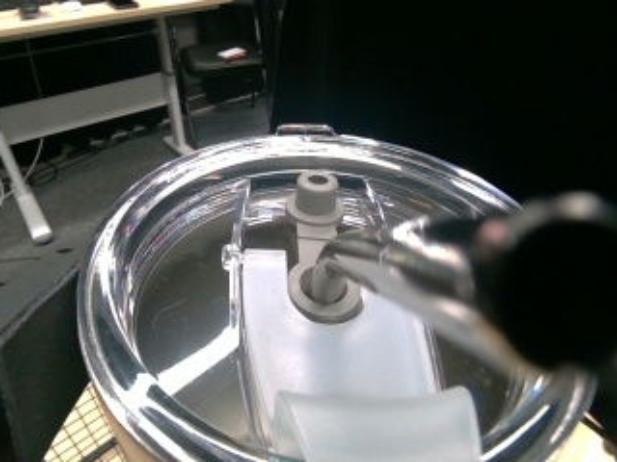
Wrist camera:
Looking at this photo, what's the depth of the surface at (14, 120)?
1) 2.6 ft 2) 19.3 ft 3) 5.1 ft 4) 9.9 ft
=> 3
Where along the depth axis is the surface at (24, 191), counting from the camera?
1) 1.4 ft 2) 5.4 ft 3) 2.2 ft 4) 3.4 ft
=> 2
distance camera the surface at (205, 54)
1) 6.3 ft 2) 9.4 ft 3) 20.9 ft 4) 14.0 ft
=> 1
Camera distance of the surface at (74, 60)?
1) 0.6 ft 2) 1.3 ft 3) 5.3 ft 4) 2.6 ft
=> 3
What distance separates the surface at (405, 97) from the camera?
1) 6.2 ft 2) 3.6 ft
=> 2
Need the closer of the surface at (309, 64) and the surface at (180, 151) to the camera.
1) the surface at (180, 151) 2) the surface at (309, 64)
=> 2
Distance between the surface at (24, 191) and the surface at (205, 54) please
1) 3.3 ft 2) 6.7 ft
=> 1
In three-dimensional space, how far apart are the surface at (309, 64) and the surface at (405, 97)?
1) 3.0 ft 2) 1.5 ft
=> 2
